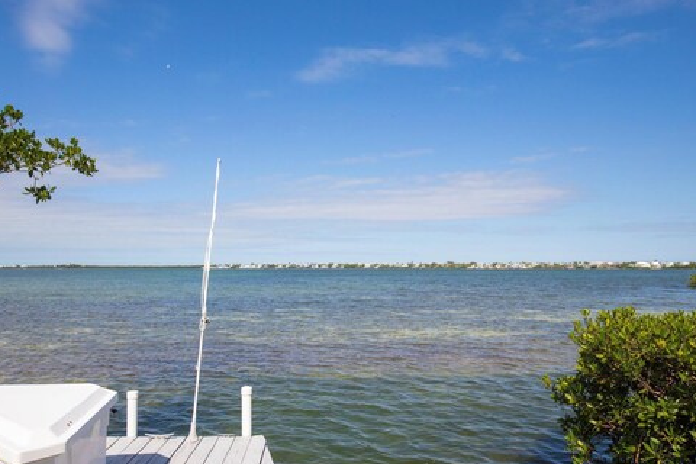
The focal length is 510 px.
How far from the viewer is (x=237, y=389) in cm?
1703

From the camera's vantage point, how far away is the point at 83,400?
5.64m

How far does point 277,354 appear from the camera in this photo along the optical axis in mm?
23651

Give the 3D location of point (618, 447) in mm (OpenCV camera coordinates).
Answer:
(3540, 2830, 6604)

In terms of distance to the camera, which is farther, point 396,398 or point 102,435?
point 396,398

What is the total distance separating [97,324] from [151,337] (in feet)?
30.5

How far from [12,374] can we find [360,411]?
1443 centimetres

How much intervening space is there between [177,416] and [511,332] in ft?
72.0

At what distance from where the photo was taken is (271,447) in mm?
11529

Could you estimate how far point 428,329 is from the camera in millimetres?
32531

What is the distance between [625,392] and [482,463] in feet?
16.4

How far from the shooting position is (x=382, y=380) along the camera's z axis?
18.2 metres

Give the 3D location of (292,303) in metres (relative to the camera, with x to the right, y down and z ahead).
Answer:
(-6.35, 8.23, 57.55)

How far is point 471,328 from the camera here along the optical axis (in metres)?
32.9

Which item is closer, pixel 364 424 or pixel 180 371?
pixel 364 424

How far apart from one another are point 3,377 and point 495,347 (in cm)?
2128

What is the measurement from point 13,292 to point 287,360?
245 ft

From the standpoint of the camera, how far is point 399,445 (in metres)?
11.7

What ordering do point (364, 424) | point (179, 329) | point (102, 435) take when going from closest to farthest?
point (102, 435) < point (364, 424) < point (179, 329)

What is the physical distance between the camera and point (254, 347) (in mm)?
25847

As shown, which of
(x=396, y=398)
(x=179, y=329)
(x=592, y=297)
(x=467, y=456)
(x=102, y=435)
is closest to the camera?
(x=102, y=435)

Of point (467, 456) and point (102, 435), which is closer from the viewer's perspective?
point (102, 435)

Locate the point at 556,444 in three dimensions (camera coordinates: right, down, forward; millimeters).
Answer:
(4923, 5046, 11924)
